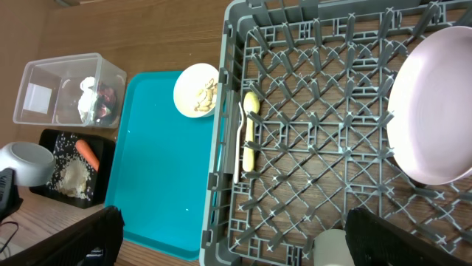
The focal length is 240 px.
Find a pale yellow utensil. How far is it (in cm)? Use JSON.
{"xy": [251, 106], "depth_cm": 46.6}
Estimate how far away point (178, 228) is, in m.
0.51
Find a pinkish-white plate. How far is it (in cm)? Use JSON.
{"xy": [430, 102], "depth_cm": 30.7}
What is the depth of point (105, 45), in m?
0.73
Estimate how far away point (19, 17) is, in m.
0.81
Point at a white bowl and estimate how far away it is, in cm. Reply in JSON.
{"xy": [197, 74], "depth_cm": 53.8}
